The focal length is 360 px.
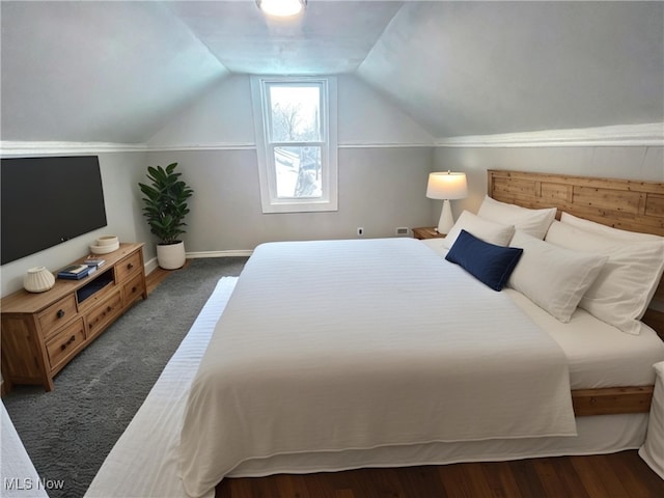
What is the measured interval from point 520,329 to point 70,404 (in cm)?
251

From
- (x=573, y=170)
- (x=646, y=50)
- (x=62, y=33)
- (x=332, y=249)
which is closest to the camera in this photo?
(x=646, y=50)

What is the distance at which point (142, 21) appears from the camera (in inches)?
91.0

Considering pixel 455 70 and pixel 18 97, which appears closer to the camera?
pixel 18 97

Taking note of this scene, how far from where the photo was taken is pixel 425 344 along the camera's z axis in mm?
1614

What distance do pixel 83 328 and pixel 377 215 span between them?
357 cm

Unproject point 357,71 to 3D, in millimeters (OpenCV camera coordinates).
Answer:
(300, -2097, 4273)

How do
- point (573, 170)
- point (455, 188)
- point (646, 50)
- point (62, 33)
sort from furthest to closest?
point (455, 188) → point (573, 170) → point (62, 33) → point (646, 50)

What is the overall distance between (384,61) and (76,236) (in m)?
3.14

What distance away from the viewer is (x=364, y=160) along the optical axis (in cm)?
484

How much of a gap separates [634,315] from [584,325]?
0.21 metres

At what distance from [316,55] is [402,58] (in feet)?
2.87

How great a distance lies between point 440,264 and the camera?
2648mm

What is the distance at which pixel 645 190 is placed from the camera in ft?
6.30

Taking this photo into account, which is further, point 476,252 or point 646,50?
point 476,252

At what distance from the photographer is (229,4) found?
2.36 m

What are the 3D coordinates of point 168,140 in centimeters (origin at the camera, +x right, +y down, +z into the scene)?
(-202, -134, 448)

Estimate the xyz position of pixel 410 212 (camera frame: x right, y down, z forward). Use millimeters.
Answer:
(1090, -513, 5047)

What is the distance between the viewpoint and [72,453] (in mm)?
1771

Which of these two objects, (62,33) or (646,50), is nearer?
(646,50)

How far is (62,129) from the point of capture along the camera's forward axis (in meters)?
2.70

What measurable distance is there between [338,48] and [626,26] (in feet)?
7.72

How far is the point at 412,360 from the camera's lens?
154cm
